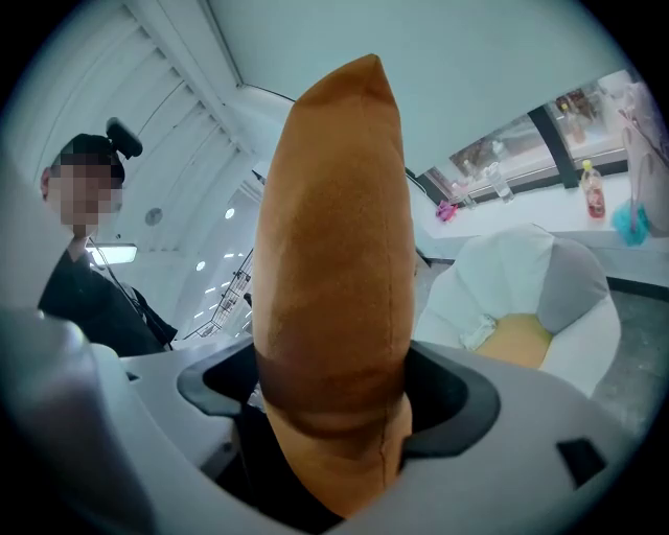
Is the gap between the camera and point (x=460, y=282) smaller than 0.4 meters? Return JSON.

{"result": false}

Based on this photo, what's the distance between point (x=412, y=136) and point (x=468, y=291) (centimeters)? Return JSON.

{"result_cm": 92.1}

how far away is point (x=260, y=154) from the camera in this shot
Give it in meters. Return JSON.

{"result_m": 1.906}

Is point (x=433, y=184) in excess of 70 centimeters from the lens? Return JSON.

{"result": true}

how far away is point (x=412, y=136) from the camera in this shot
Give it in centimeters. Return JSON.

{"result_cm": 72.7}

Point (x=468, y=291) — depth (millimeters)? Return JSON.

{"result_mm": 638}

